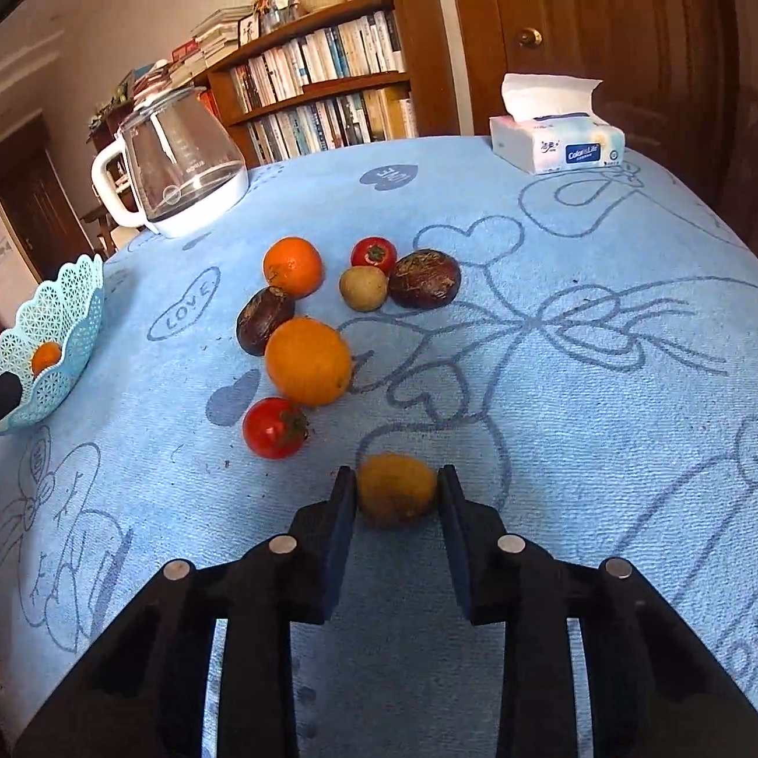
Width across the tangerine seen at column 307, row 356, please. Looks like 1.4 inches.
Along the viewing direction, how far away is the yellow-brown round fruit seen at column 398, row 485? About 4.3 inches.
